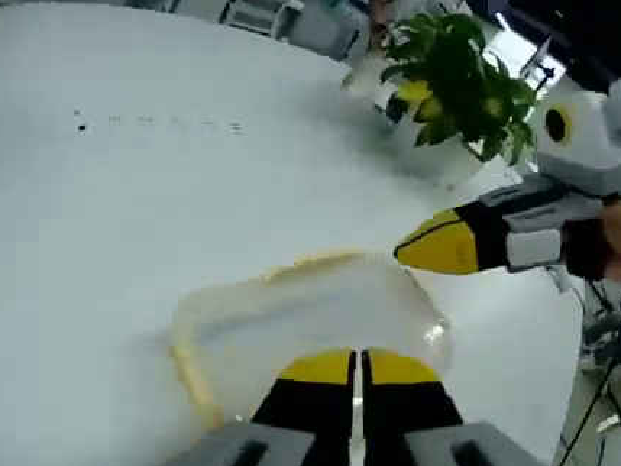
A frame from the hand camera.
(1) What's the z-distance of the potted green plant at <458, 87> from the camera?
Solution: 0.430 meters
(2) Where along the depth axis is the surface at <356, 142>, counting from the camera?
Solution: 0.558 meters
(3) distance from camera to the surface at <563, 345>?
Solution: 0.405 meters
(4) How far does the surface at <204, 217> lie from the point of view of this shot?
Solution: 0.278 meters
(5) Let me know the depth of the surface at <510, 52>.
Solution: 3.921 meters
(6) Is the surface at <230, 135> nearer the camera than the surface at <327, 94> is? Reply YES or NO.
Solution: YES
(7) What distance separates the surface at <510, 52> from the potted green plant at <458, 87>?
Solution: 5.650 meters
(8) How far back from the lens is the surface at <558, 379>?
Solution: 0.325 meters
